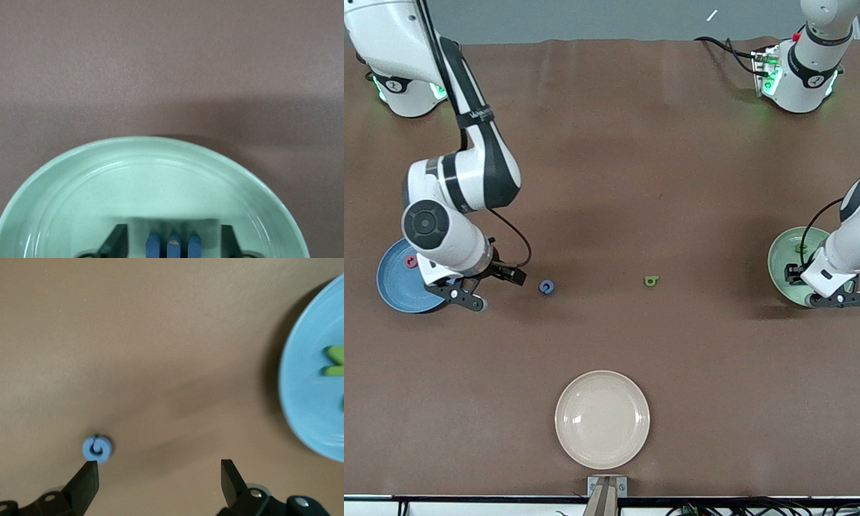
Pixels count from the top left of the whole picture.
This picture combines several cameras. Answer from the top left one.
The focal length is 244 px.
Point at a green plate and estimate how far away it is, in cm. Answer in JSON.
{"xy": [80, 188], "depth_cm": 15.9}
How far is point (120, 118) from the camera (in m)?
0.155
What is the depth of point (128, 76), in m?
0.150
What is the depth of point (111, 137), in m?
0.158
